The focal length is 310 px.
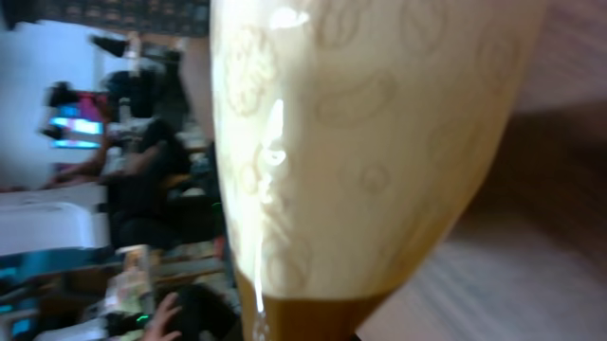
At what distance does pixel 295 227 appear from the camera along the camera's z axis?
6.5 centimetres

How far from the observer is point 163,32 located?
1.553ft

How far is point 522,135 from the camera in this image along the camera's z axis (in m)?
0.149

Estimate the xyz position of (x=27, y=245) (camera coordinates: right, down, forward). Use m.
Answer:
(-0.293, 0.082, 0.327)

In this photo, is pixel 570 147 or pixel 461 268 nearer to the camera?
pixel 570 147

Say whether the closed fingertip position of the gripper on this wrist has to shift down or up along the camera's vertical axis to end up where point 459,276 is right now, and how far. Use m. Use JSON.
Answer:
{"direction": "down", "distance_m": 0.026}

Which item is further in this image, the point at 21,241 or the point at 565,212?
the point at 21,241

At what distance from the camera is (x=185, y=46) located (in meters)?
0.788

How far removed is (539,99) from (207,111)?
1.806ft

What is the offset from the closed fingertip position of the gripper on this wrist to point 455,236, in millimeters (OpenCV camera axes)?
(89, 4, 80)

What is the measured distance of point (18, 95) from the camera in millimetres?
2821

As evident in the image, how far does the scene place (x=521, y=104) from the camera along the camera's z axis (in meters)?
0.150

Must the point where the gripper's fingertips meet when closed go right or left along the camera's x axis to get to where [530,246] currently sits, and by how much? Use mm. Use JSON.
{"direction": "right", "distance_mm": 109}

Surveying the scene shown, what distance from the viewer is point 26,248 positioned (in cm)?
32.7

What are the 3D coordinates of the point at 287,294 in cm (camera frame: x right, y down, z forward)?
(-0.3, 2.7, 6.6)

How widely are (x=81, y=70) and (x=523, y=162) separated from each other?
377.5 centimetres

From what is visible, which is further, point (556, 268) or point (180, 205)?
point (180, 205)

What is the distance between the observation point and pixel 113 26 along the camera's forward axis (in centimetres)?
44.2

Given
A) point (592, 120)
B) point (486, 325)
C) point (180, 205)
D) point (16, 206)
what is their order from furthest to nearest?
1. point (180, 205)
2. point (16, 206)
3. point (486, 325)
4. point (592, 120)

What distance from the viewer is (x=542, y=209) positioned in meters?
0.141

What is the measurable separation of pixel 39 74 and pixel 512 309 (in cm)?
388.1

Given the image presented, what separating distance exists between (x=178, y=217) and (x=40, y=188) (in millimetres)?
149

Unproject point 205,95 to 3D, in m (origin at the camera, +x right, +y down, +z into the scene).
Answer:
(-0.190, -0.147, 0.610)

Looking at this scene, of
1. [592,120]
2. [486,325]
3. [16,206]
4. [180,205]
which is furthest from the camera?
[180,205]

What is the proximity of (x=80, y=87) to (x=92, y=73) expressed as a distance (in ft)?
0.601

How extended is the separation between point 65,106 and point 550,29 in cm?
345.3

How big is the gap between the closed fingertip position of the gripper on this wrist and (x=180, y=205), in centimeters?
35.0
